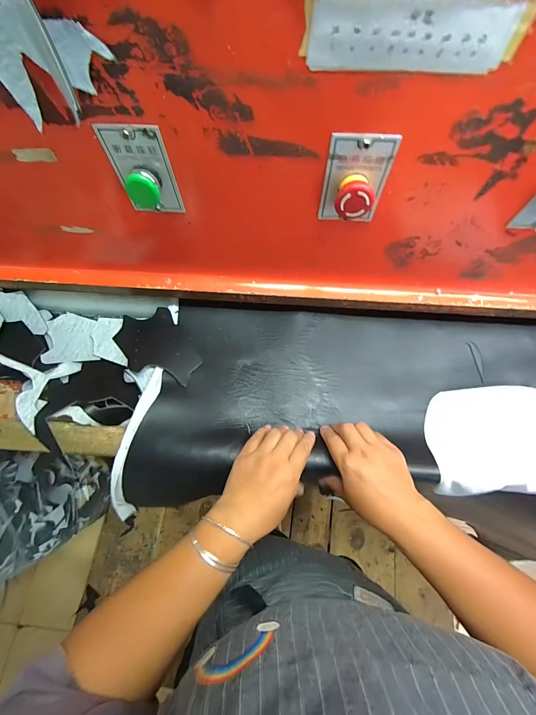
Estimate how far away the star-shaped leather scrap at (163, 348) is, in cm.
46.9
